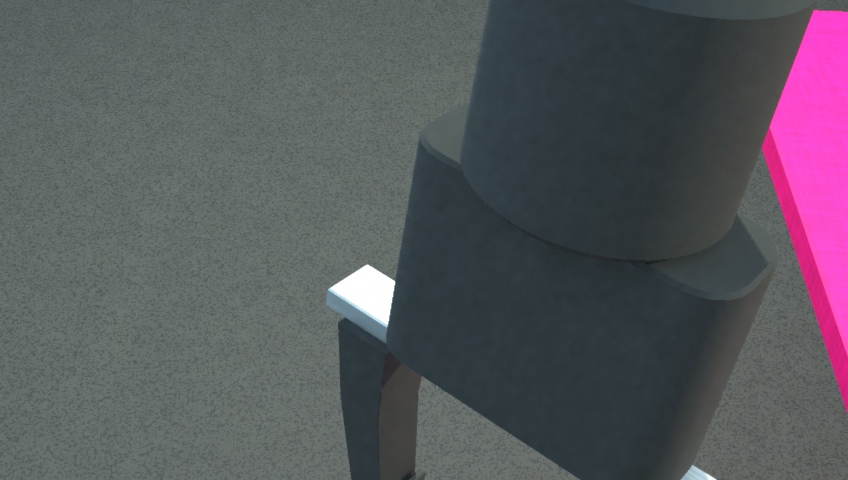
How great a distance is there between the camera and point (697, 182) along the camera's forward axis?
0.197 meters

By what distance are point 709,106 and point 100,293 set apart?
190.2cm

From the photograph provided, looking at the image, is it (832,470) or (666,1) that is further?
(832,470)

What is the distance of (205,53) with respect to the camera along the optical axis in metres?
2.634

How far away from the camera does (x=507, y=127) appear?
0.201m

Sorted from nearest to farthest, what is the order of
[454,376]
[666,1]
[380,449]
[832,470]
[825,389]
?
[666,1], [454,376], [380,449], [832,470], [825,389]

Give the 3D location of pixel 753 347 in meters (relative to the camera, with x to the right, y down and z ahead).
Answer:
(0.563, 0.184, 1.911)

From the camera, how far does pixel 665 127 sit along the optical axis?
0.188 meters

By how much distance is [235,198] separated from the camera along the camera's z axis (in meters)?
2.203

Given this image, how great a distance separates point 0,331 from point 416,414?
1753 mm

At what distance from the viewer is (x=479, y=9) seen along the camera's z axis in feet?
9.292

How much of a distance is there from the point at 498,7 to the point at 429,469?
1.544m

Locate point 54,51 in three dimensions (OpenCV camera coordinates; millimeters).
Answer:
(-868, -443, 2626)

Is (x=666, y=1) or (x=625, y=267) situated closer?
(x=666, y=1)

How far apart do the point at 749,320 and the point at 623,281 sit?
2.9 cm

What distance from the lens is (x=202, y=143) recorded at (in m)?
2.347

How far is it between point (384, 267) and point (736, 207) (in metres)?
1.845

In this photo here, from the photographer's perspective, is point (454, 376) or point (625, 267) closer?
point (625, 267)

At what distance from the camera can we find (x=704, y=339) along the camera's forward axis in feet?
0.692

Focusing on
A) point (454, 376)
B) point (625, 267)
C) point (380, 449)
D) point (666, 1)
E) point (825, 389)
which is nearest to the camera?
point (666, 1)

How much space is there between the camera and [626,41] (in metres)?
0.180

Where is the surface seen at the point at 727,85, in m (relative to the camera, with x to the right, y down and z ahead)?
(0.050, -0.026, 0.185)

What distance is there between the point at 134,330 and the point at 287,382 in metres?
0.296
